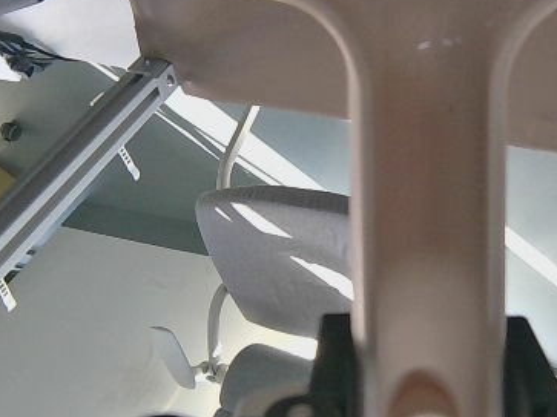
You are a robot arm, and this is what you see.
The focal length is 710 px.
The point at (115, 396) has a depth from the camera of 163.6 cm.
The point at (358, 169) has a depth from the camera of 13.7 cm.
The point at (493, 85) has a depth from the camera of 13.0 cm.
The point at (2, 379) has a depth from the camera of 173.0 cm.
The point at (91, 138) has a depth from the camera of 56.2 cm.
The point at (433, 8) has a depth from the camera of 13.1 cm.
